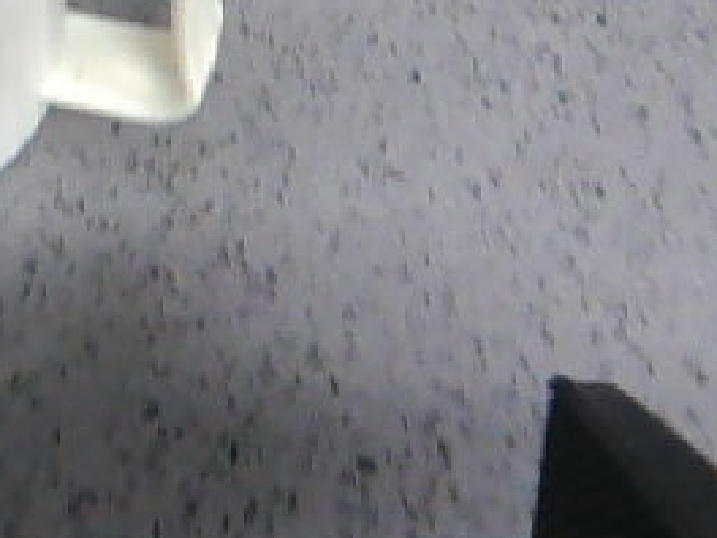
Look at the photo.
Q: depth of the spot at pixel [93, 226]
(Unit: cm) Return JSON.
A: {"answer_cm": 24.1}
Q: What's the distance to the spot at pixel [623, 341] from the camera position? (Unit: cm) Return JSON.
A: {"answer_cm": 24.7}
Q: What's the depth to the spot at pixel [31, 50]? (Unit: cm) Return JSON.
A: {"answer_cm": 21.5}
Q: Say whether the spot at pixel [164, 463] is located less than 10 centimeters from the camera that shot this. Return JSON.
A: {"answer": false}
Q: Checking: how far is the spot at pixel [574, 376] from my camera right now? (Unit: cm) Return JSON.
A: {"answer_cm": 24.3}
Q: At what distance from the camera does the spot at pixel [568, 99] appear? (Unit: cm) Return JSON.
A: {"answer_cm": 26.4}
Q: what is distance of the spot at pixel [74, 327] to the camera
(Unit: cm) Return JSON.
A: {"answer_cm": 23.3}
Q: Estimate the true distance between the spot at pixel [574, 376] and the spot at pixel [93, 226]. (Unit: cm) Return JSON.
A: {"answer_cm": 9.0}
